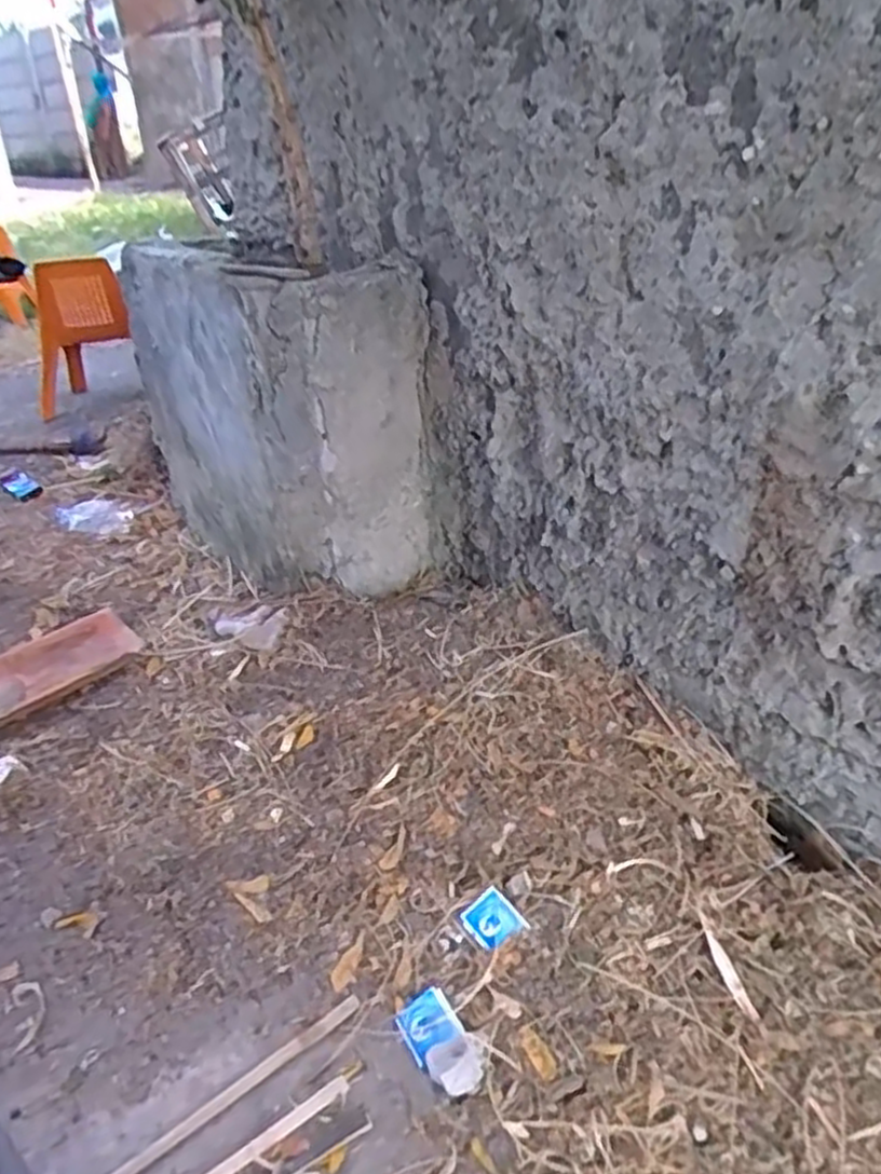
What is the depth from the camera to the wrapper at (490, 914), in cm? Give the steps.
Edges: (489, 887), (528, 930)
Physical size across the line of sight ≈ 7.0 cm
Apparent size = sqrt((528 - 489)^2 + (930 - 887)^2) = 58 px
Focal length ≈ 810 px
Distance = focal length * physical size / apparent size = 810 * 7.0 / 58 = 97.8 cm
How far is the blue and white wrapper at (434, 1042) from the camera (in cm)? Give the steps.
Edges: (411, 1002), (475, 1093)
Physical size across the line of sight ≈ 12.0 cm
Apparent size = sqrt((475 - 411)^2 + (1093 - 1002)^2) = 111 px
Distance = focal length * physical size / apparent size = 810 * 12.0 / 111 = 87.6 cm
